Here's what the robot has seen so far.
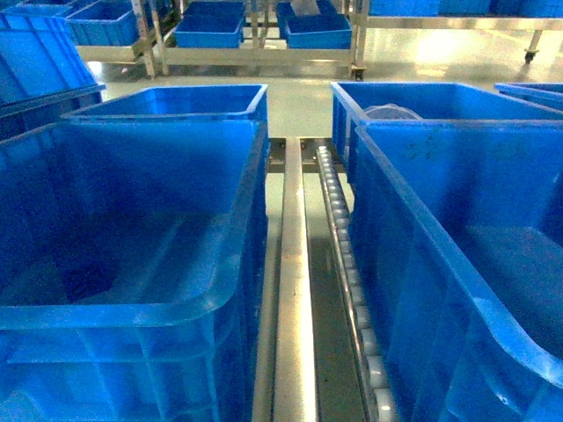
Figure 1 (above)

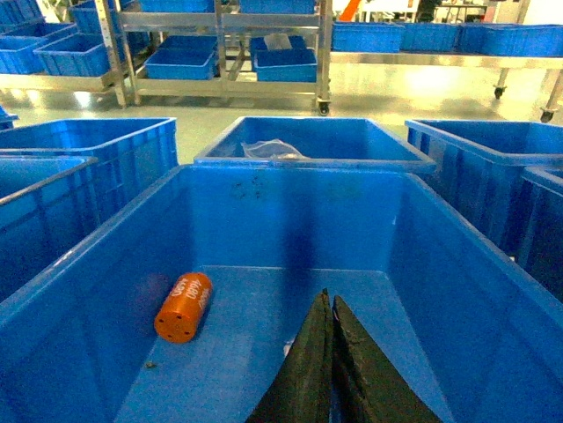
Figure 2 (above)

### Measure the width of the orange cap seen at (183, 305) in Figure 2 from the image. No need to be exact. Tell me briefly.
It measures about 4 centimeters.

